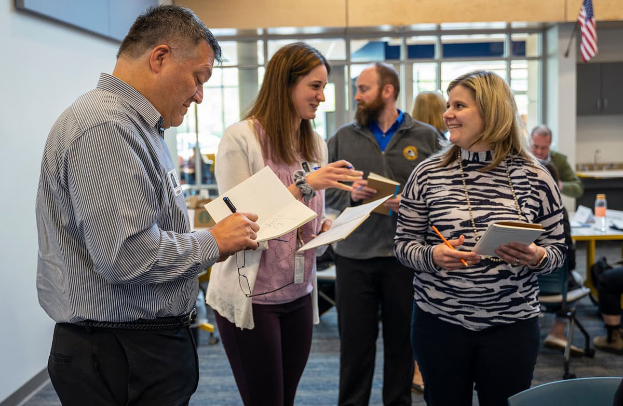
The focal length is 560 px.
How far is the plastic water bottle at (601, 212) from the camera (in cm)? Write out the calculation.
Edges: (600, 193), (600, 230)
Real size ≈ 30.6 cm
Apparent size = 230 − 193 = 37 px
Distance from the camera = focal length × real size / apparent size = 560 × 30.6 / 37 = 463.1 cm
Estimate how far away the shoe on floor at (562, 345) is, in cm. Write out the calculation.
Edges: (544, 339), (584, 352)
Real size ≈ 30.3 cm
Apparent size = √((584 − 544)² + (352 − 339)²) = 42 px
Distance from the camera = focal length × real size / apparent size = 560 × 30.3 / 42 = 404.0 cm
